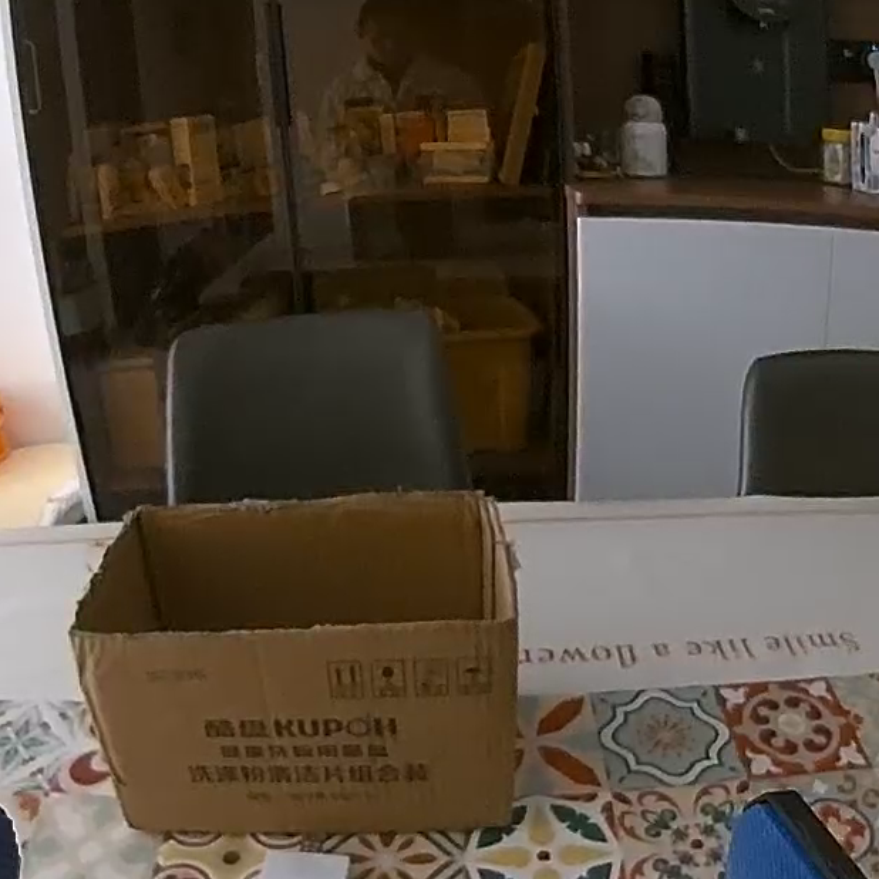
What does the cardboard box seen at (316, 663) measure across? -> ~22.8 cm
